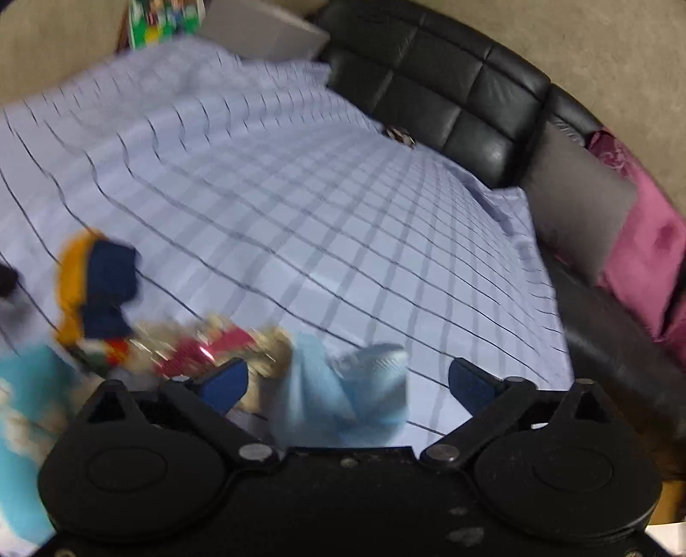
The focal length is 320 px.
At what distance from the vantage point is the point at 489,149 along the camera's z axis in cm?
91.6

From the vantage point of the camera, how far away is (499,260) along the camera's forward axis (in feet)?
1.580

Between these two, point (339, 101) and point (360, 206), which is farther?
point (339, 101)

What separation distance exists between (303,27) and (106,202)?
0.580 meters

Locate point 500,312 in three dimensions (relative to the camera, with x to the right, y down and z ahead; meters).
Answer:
(0.183, 0.037, 0.362)

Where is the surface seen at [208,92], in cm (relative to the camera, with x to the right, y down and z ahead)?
(-19.3, -25.8, 34.6)

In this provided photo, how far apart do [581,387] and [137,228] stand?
0.307 metres

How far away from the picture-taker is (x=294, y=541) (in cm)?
3.5

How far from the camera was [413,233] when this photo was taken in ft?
1.278

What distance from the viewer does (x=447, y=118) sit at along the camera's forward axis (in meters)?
0.904

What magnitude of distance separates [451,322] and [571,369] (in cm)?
42.2

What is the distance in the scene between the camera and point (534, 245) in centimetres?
71.4

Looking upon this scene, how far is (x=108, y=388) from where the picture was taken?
0.070 metres

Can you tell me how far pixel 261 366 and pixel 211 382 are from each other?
0.094 m

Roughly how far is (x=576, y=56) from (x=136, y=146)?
1.490 metres

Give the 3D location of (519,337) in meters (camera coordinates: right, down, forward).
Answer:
(0.204, 0.066, 0.346)

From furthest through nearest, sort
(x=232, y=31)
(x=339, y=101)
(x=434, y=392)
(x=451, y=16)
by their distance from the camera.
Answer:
(x=451, y=16)
(x=339, y=101)
(x=232, y=31)
(x=434, y=392)

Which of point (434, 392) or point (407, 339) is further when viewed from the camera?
point (407, 339)

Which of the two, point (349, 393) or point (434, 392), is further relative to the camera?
point (434, 392)

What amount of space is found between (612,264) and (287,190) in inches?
39.92

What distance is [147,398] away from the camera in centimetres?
7.4

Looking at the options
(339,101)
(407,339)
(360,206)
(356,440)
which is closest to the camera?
(356,440)

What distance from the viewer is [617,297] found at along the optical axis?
796mm
